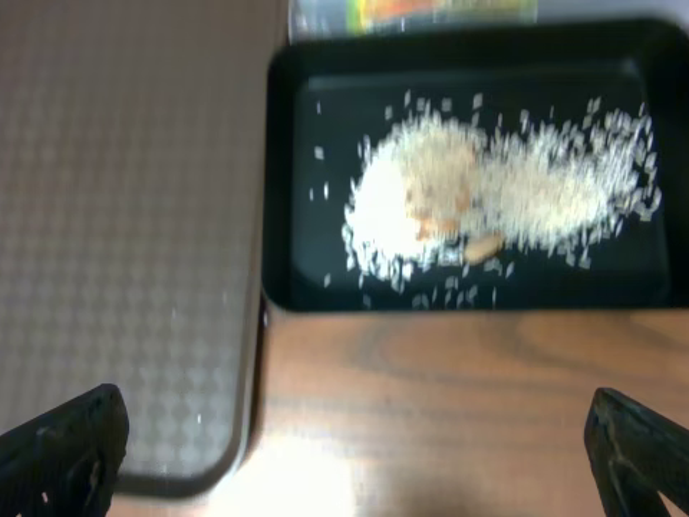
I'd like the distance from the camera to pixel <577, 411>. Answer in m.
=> 0.291 meters
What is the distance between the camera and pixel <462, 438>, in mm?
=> 297 millimeters
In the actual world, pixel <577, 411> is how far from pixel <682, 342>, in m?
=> 0.079 meters
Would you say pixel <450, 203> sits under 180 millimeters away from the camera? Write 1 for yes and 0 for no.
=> 0
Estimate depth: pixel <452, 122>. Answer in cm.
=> 32.7 centimeters
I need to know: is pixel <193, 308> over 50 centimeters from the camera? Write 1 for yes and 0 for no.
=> 0
